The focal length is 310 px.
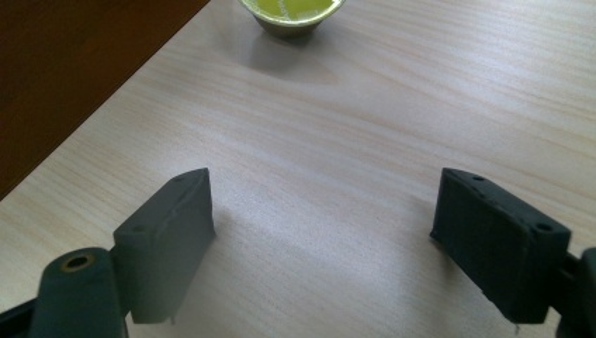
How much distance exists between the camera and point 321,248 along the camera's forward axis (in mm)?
104

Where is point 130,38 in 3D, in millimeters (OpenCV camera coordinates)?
(-76, -59, 138)

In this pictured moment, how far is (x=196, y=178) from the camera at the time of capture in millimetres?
85

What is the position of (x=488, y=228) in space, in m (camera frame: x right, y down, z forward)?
(0.044, 0.014, 0.070)

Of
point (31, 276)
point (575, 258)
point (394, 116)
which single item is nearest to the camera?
point (575, 258)

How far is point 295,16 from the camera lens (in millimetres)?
137

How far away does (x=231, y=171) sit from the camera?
4.66 inches

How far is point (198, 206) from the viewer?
0.082 m

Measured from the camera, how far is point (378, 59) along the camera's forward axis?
14.6cm

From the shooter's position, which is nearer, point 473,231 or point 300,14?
point 473,231

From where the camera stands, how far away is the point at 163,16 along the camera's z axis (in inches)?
5.93

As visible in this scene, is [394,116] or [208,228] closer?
[208,228]

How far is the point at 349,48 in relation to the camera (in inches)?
5.88

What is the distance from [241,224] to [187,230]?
34 millimetres

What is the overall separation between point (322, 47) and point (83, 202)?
122mm

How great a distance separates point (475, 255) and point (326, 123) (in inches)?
2.94

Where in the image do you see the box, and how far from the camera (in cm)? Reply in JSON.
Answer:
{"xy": [63, 78], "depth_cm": 12.0}

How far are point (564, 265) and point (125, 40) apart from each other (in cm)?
17.0
